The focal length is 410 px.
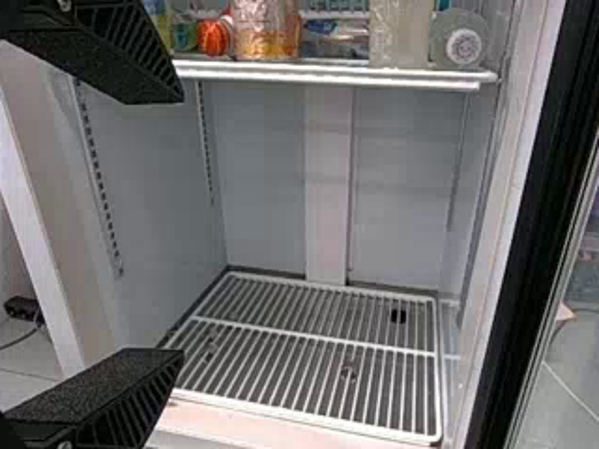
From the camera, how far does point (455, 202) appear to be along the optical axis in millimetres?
655

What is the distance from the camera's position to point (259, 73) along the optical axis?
389 mm

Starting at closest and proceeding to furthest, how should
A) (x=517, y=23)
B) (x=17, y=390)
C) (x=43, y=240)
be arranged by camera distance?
(x=517, y=23), (x=43, y=240), (x=17, y=390)

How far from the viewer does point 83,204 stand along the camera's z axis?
1.719 ft

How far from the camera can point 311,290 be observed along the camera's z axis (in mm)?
857

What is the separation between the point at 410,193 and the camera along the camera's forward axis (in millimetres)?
757

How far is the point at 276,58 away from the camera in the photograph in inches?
16.79

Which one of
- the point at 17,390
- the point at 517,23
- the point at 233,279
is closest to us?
the point at 517,23

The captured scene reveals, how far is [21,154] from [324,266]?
56.1 cm

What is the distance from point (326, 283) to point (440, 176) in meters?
0.327

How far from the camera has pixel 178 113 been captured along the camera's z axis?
27.85 inches

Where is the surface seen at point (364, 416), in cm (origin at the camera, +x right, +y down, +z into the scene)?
(9.2, 27.3, 57.0)

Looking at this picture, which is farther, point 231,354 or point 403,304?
point 403,304

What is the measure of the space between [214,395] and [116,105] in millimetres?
427

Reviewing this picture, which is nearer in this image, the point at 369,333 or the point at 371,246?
the point at 369,333

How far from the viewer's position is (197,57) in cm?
45.0

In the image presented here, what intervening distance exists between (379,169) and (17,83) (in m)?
0.540

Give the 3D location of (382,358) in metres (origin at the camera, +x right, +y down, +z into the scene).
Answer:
(0.140, 0.224, 0.670)

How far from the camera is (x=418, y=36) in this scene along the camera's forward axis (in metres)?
0.389

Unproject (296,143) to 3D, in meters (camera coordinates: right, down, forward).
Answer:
(-0.003, -0.155, 0.777)

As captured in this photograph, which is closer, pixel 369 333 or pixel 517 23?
pixel 517 23

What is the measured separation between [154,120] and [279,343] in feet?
1.369

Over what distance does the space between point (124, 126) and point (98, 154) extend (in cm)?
6.3
